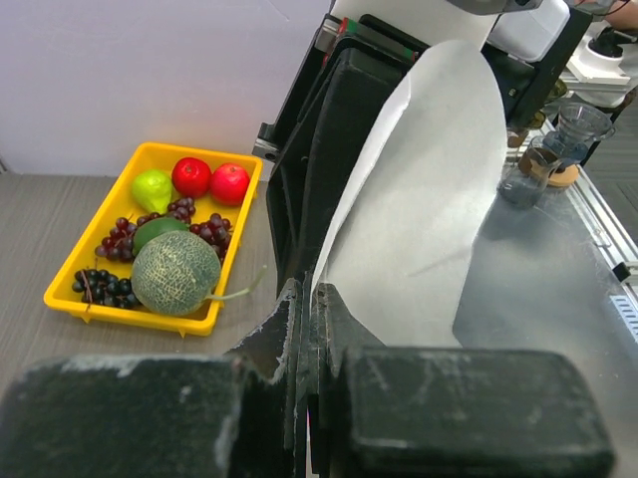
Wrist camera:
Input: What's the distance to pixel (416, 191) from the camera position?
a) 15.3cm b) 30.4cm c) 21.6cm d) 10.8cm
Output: a)
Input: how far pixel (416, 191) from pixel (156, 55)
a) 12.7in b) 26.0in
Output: b)
